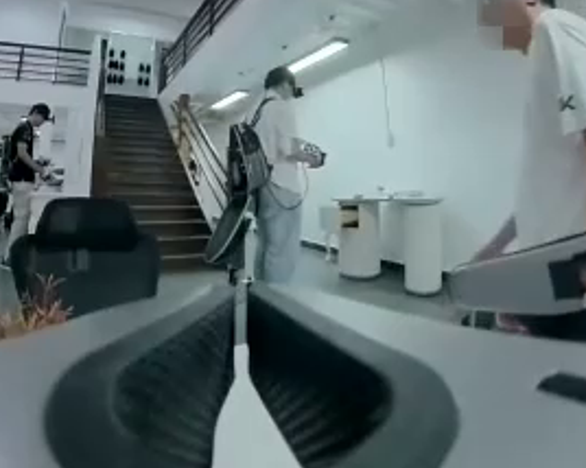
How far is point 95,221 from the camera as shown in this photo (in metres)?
1.008

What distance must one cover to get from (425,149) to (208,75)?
3127 mm

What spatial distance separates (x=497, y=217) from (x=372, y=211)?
105.0 cm

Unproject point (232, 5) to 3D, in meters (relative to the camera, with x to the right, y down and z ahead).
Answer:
(-0.637, -2.601, 3.134)

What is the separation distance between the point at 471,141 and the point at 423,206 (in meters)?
0.707

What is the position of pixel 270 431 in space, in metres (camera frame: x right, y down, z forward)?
(-0.031, 0.359, 0.595)

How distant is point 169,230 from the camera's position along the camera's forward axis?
3.461 metres

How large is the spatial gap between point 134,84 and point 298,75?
13.803ft

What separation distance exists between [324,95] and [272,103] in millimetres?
2242

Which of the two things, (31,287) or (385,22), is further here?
(385,22)

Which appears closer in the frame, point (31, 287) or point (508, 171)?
point (31, 287)

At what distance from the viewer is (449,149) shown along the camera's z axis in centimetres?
274.8

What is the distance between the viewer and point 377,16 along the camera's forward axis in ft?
9.351

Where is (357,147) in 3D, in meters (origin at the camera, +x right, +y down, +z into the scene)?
(0.725, -0.917, 3.562)

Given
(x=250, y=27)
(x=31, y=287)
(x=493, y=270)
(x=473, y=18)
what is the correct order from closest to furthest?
(x=493, y=270) → (x=31, y=287) → (x=473, y=18) → (x=250, y=27)

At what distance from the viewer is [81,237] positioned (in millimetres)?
988

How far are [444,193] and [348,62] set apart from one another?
5.940 ft

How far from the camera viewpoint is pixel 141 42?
601.2cm

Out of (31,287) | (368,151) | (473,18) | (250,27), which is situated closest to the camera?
(31,287)

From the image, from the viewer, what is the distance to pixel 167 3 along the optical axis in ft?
17.036

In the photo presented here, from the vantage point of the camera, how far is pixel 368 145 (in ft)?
11.261

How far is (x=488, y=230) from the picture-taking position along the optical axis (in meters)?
2.613

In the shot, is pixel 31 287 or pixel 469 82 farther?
pixel 469 82
